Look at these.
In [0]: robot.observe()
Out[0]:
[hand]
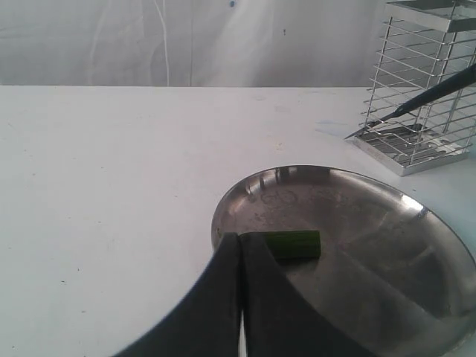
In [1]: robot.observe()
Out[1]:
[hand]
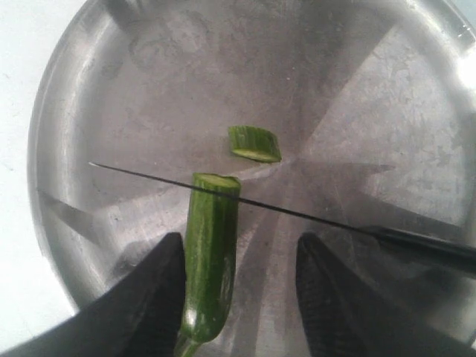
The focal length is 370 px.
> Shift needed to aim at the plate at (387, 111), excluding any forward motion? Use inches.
3 inches right; 1 inch up
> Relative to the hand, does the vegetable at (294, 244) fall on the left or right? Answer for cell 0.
Right
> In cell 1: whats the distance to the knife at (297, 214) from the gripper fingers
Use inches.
Around 3 inches
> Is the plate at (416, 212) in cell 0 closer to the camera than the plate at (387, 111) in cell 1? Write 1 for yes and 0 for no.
0
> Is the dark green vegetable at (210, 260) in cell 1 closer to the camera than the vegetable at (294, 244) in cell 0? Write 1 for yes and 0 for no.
1
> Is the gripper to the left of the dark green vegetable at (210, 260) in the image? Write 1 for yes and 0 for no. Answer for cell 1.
0
